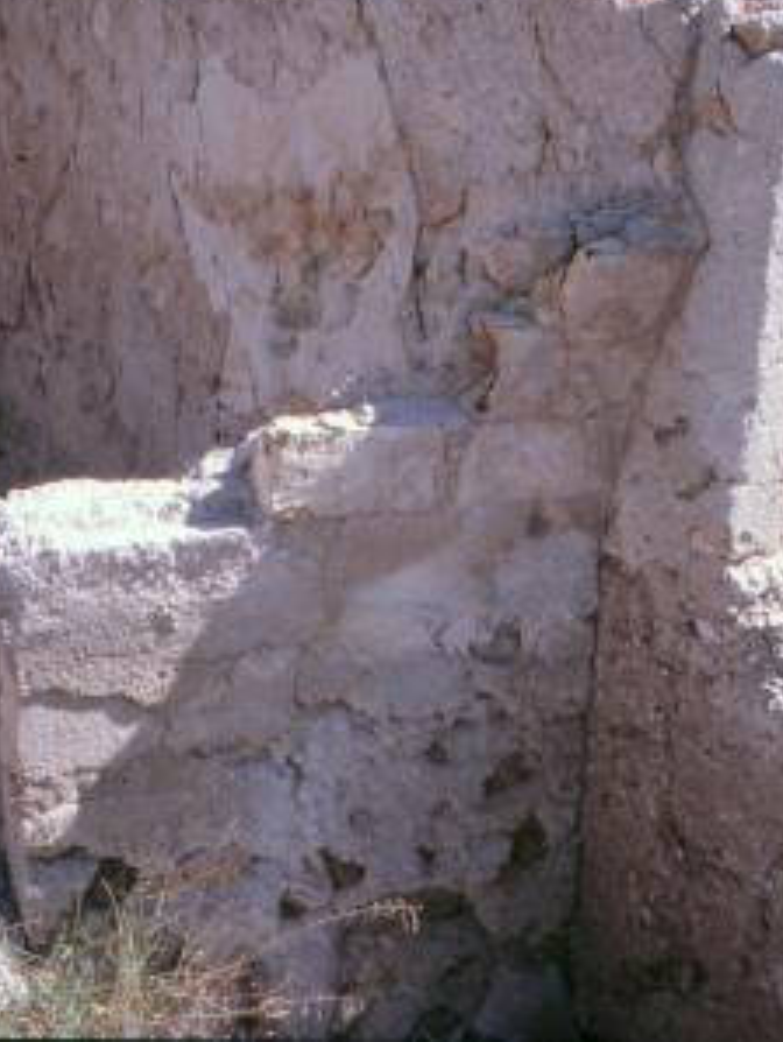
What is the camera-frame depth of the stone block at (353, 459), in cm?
224.0
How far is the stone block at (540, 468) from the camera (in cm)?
235.0
